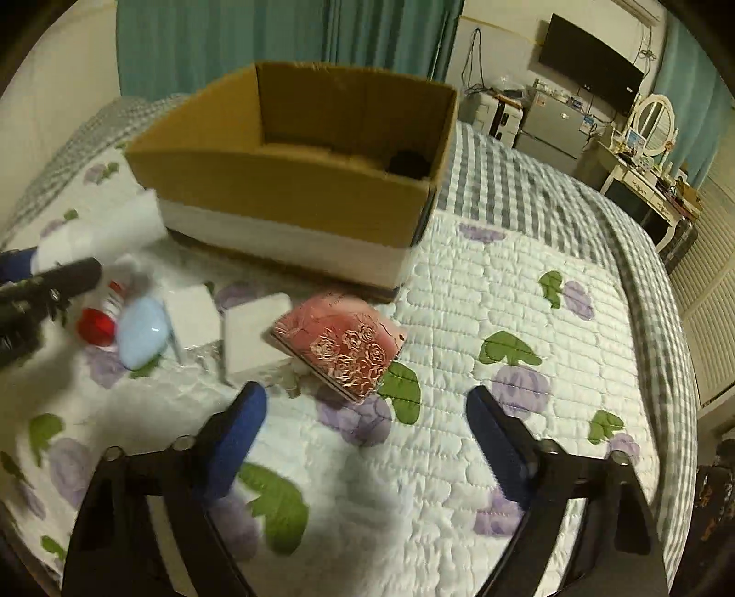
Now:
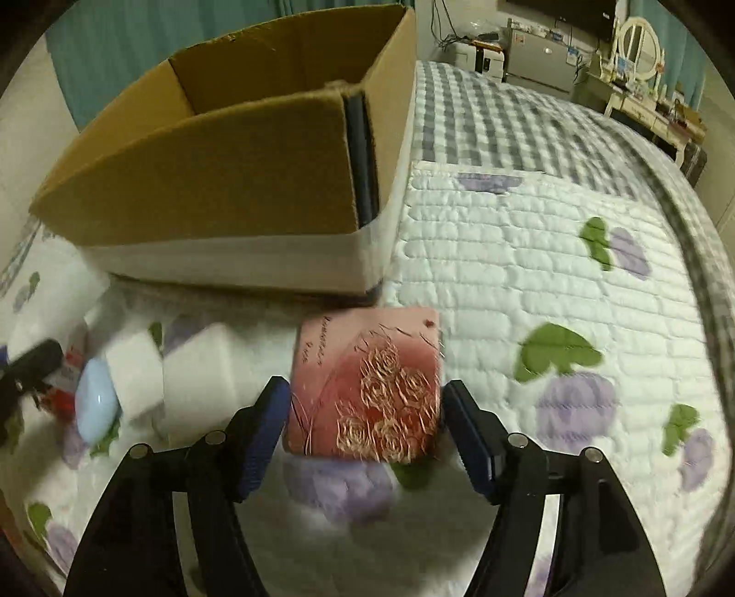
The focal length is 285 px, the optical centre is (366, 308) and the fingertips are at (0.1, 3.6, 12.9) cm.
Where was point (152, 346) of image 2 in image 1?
[210, 297]
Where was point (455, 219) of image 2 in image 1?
[453, 256]
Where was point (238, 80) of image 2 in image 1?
[307, 102]
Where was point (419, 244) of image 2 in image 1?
[425, 268]
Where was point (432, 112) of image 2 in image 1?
[450, 171]
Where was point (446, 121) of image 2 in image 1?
[459, 180]
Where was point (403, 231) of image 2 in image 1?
[417, 256]
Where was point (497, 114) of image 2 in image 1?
[500, 181]
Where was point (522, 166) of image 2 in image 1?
[508, 225]
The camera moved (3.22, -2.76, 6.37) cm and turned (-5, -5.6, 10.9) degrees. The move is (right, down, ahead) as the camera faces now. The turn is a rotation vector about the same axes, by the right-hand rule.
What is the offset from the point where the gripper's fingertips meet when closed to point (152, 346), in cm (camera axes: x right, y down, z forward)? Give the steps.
Match in image 1: (210, 297)
Lens distortion: too large to triangulate
Depth by eye ≈ 13.7 cm
Right of the camera ≈ -13.2 cm
Down from the camera ≈ 2.3 cm
From the fingertips = (right, down, depth) − fingertips = (-13.2, 2.3, 13.7) − (0.1, 3.6, 12.9) = (-13.3, -1.3, 0.8) cm
Between the fingers? no
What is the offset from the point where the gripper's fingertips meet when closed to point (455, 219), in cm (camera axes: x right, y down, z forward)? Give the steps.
Match in image 1: (453, 256)
Lens distortion: too large to triangulate
Depth by eye ≈ 15.8 cm
Right of the camera ≈ 5.3 cm
Down from the camera ≈ -5.3 cm
From the fingertips = (right, down, depth) − fingertips = (5.3, -5.3, 15.8) − (0.1, 3.6, 12.9) = (5.2, -8.9, 2.9) cm
Between the fingers? no
